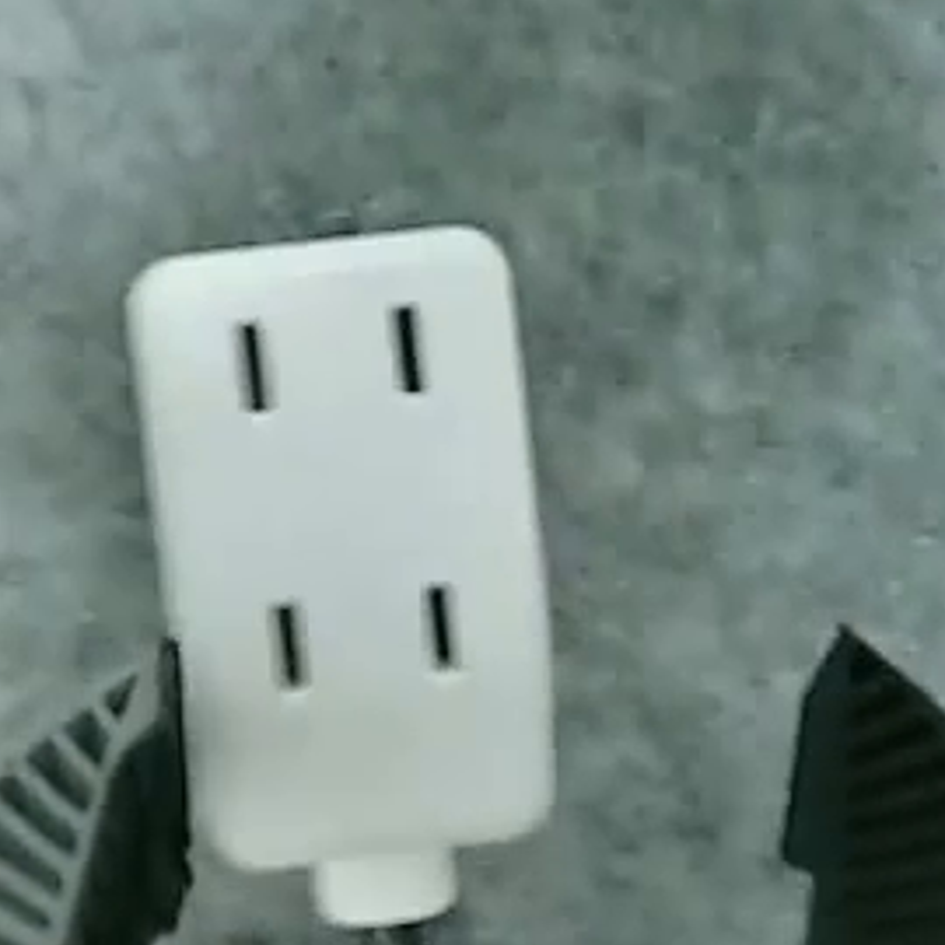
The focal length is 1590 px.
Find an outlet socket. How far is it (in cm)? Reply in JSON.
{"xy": [337, 537], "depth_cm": 12.5}
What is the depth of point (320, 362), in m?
0.12
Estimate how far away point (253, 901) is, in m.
0.14
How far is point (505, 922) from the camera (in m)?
0.15
